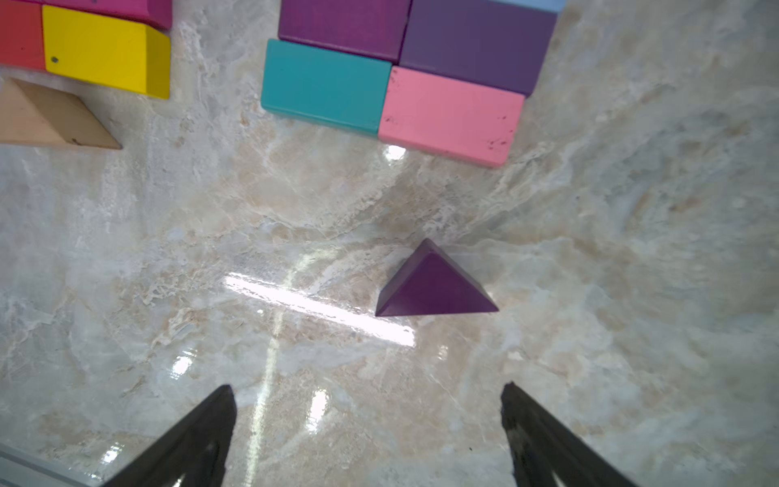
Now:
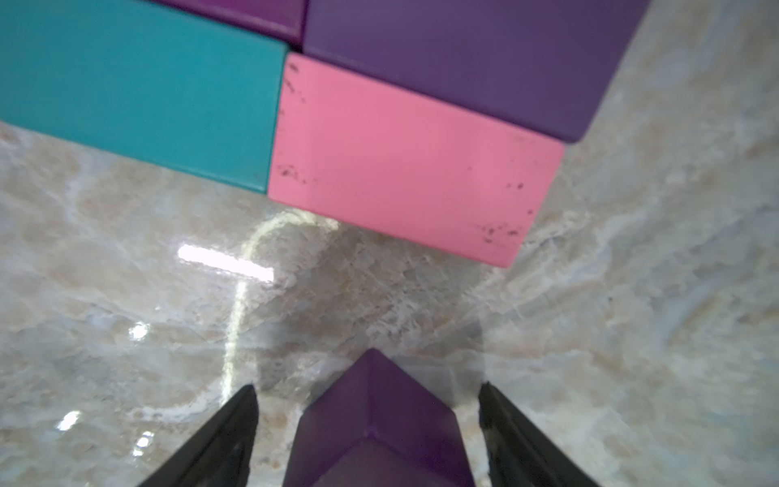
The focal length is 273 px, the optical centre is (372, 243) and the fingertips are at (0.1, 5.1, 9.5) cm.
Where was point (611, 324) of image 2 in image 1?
[582, 215]
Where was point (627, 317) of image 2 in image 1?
[592, 210]
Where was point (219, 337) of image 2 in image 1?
[333, 235]
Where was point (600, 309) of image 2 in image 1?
[572, 205]
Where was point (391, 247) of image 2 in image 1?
[437, 170]
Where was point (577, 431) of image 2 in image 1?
[574, 306]
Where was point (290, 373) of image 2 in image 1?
[374, 261]
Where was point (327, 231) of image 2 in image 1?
[401, 163]
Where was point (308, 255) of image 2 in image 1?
[390, 178]
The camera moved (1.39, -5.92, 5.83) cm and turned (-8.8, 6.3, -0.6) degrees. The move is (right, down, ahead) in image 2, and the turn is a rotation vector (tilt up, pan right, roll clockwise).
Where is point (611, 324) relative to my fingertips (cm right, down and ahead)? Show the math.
In image 1: (582, 215)
Lens distortion: small
Corrected for the turn = (582, 215) rotated by (8.8, -6.3, 0.6) degrees = (543, 177)
Shift in y = 177 - 324 = -147 px
Pixels from centre = 177 - 243 = -66 px
Depth = (focal length * move down - pixels from centre * move ahead) / shift = (273 * (-5.92) - (-66) * 5.83) / (-147) = (-1616.16 - (-384.78)) / (-147) = -1231.38 / (-147) = 8.4 cm
Right of the camera: about 7.4 cm
Down from the camera: about 2.3 cm
Offset = (right, down, depth) - fingertips = (7.4, 2.3, 8.4) - (0.1, 5.1, 9.5) = (7.3, -2.8, -1.1) cm
Would the fingertips close on that exact spot? no
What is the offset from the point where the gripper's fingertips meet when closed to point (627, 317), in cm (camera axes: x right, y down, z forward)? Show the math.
In image 1: (592, 210)
Lens distortion: small
Corrected for the turn = (592, 210) rotated by (8.8, -6.3, 0.6) degrees = (552, 173)
Shift in y = 173 - 317 = -144 px
Pixels from centre = 173 - 243 = -70 px
Depth = (focal length * move down - pixels from centre * move ahead) / shift = (273 * (-5.92) - (-70) * 5.83) / (-144) = (-1616.16 - (-408.1)) / (-144) = -1208.06 / (-144) = 8.4 cm
Right of the camera: about 7.9 cm
Down from the camera: about 2.1 cm
Offset = (right, down, depth) - fingertips = (7.9, 2.1, 8.4) - (0.1, 5.1, 9.5) = (7.8, -3.0, -1.1) cm
Would the fingertips close on that exact spot? no
